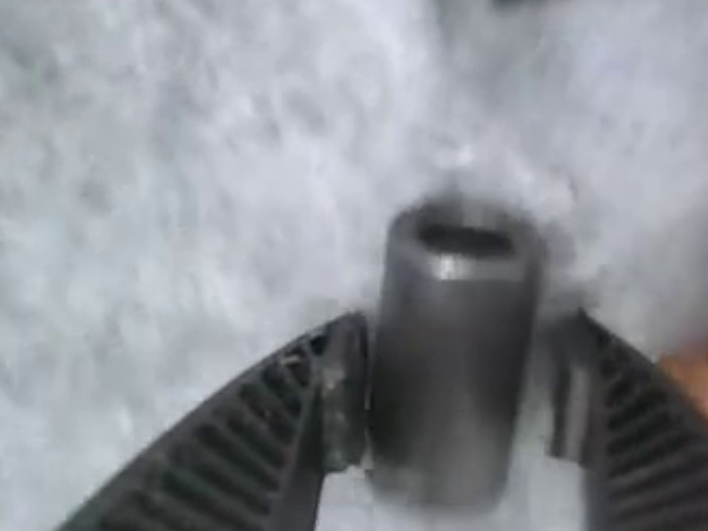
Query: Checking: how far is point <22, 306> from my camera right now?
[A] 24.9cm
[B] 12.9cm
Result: B
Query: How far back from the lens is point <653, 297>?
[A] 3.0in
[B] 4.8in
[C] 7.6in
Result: B
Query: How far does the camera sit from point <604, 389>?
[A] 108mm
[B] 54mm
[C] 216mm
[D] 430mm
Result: A
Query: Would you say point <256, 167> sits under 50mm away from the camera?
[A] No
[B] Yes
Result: A
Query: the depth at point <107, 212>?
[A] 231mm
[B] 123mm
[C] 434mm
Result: B
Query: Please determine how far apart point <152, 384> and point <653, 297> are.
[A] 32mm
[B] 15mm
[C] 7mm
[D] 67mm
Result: D
